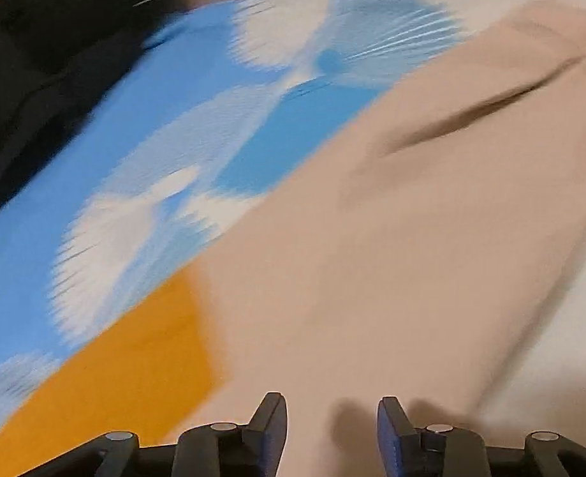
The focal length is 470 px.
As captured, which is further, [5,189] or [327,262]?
[5,189]

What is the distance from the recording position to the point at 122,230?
1.325 ft

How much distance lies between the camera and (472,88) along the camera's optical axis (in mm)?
290

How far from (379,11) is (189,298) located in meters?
0.324

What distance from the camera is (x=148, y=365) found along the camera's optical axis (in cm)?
27.6

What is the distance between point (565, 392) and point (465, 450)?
0.390 ft

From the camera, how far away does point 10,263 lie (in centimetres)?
50.0

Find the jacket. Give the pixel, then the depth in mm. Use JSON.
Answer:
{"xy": [55, 36], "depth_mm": 629}

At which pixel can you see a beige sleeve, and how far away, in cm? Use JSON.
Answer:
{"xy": [452, 198], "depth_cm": 24.7}

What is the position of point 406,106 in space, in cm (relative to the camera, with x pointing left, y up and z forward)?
(-7.3, 8.8, 30.2)

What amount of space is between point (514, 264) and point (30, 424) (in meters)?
0.325

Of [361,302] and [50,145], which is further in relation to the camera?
[50,145]

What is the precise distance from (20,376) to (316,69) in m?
0.375

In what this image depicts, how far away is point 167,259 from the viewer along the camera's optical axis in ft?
1.131

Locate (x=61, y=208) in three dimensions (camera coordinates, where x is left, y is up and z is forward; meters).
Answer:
(0.267, 0.040, 0.506)

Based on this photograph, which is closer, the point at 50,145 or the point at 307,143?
the point at 307,143

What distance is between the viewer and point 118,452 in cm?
8.0

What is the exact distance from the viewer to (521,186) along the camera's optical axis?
23.4 centimetres

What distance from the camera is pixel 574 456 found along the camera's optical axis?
0.231 ft
